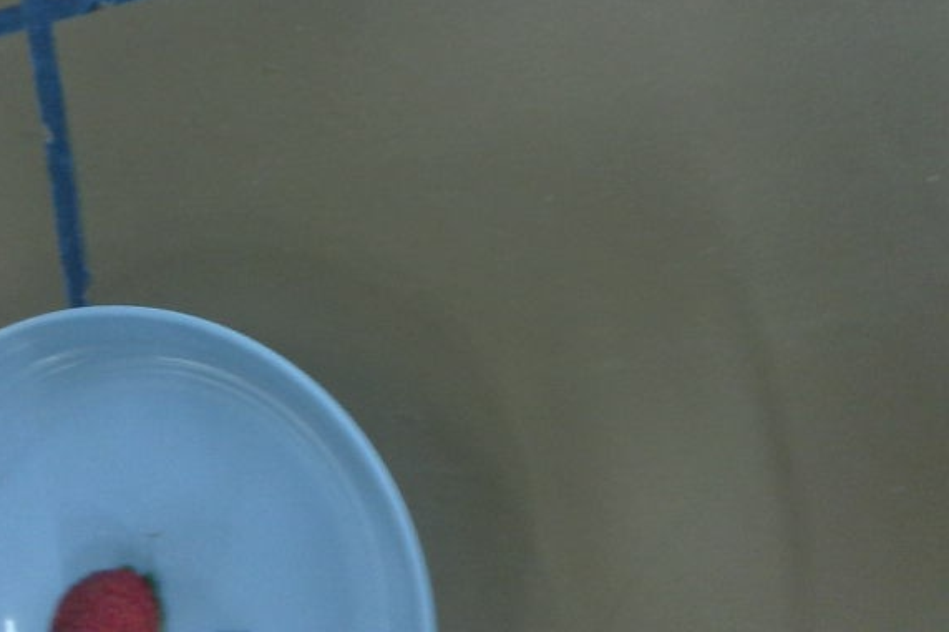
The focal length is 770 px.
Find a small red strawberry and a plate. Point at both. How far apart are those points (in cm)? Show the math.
Small red strawberry: pixel (113, 599), depth ~ 23.9 cm
Plate: pixel (107, 437), depth ~ 25.8 cm
Offset in the image plane ~ 4.7 cm
Depth offset = 25.8 - 23.9 = 1.9 cm
Straight-line distance = sqrt(offset in the image plane**2 + depth offset**2) = sqrt(4.7**2 + 1.9**2) = 5.1 cm
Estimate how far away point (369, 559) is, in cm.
23.8
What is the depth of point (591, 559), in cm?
23.9
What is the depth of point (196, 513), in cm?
25.2
